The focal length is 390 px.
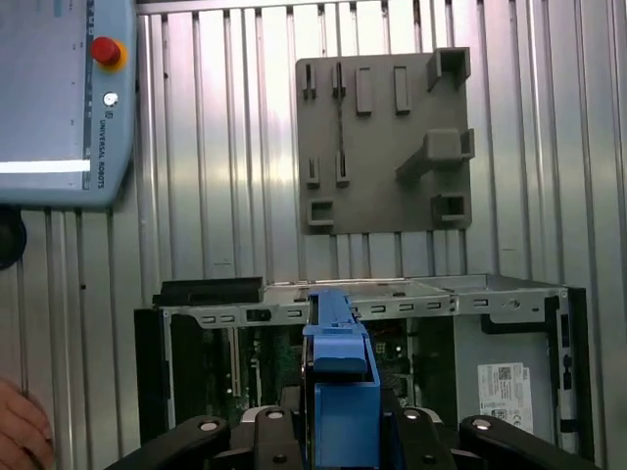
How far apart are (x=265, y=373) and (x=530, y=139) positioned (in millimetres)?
432

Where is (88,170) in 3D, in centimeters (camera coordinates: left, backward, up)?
(26.3, -45.3, 8.2)

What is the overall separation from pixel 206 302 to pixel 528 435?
0.264 m

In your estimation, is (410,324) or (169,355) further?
(410,324)

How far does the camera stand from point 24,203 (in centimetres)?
46.0

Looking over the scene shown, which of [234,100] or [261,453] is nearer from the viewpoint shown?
[261,453]

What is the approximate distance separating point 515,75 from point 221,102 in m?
0.369

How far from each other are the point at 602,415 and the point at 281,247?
444mm

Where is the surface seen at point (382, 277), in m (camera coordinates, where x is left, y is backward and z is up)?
(-0.087, -0.477, -0.045)

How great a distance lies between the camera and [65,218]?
0.488 meters

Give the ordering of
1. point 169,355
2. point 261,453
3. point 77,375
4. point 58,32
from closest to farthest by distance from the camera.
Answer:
point 261,453 → point 169,355 → point 58,32 → point 77,375

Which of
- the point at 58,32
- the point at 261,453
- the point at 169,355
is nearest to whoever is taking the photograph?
the point at 261,453

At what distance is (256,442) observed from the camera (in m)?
0.098

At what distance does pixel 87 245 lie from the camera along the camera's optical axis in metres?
0.488

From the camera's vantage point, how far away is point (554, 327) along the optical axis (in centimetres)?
30.9

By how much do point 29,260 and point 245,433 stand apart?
0.509m

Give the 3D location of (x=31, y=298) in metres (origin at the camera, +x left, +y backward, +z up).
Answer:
(0.356, -0.488, -0.073)

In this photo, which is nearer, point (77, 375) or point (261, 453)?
point (261, 453)

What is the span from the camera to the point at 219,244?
48.3cm

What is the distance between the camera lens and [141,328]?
0.307m

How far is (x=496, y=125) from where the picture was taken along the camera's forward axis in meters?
0.479

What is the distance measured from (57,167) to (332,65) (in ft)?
1.156

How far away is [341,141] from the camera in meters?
0.467
